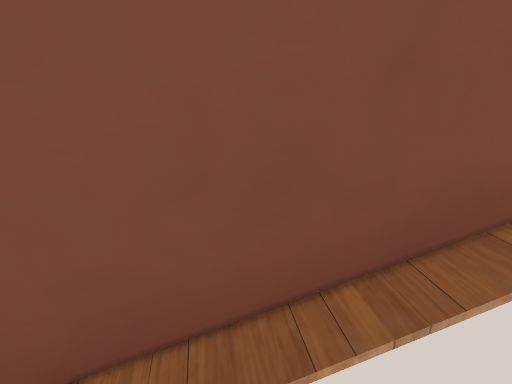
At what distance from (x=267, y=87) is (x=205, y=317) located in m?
0.775

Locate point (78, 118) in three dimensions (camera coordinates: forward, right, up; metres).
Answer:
(0.483, -0.375, 0.155)

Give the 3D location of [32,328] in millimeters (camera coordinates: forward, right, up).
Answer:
(671, -657, -401)

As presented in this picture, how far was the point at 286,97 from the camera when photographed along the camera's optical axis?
0.562m

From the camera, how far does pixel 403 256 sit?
92.5 cm

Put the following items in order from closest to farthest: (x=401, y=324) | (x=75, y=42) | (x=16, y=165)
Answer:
1. (x=75, y=42)
2. (x=16, y=165)
3. (x=401, y=324)

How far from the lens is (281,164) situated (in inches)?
24.94

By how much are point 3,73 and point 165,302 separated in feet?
2.250

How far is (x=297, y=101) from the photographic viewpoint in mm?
572

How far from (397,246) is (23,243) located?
1.176 meters

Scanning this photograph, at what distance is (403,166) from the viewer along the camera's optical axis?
0.734 metres

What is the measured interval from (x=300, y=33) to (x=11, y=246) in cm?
85.5

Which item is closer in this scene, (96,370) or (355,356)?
(355,356)

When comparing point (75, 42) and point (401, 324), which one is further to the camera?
point (401, 324)

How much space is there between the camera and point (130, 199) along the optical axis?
22.79 inches

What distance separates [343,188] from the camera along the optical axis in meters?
0.716

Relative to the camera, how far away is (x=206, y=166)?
58.8cm

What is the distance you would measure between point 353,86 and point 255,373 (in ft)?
2.867

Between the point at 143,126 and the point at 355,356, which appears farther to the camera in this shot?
the point at 355,356

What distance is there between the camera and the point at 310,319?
81.0cm

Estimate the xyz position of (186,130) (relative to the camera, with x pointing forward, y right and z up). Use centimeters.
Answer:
(54.1, -16.5, 14.6)

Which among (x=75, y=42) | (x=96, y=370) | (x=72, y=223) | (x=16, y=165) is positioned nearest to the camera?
(x=75, y=42)

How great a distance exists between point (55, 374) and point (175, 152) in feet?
2.880
